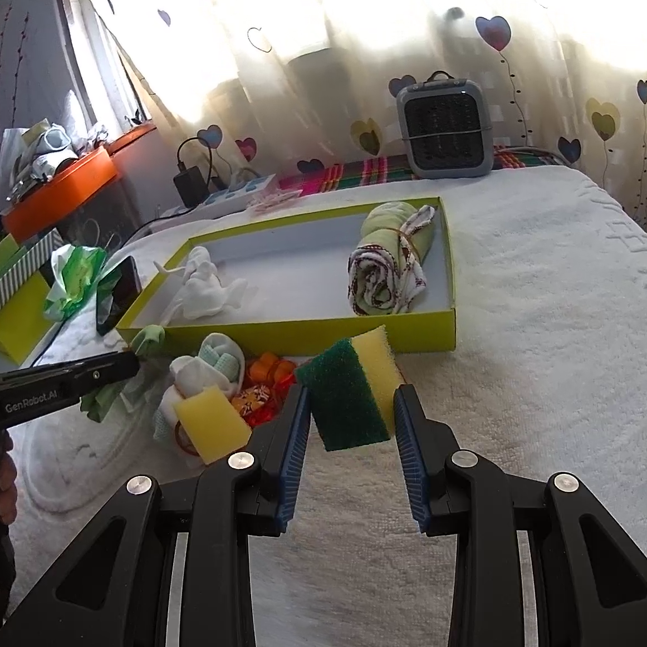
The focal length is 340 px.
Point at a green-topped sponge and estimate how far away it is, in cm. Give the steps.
Location: (351, 406)
Opposite edges: (336, 342), (372, 442)
Size in pixels = sqrt((372 - 336)**2 + (442 - 342)**2) = 106 px
Physical size ~ 3.5 cm
Distance from the camera = focal length * physical size / size in pixels = 340 * 3.5 / 106 = 11.2 cm
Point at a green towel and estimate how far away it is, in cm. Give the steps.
Location: (385, 270)
Opposite edges: (352, 253), (421, 264)
Size in pixels = sqrt((421 - 352)**2 + (264 - 253)**2) = 70 px
Physical size ~ 4.4 cm
Distance from the camera = focal length * physical size / size in pixels = 340 * 4.4 / 70 = 21.4 cm
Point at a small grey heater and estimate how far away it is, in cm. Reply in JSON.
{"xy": [444, 117], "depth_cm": 36.6}
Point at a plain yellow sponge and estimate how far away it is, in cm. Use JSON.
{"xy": [212, 423], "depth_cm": 15.8}
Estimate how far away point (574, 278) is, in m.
0.217
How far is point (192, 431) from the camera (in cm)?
15.6
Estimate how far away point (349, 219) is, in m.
0.312
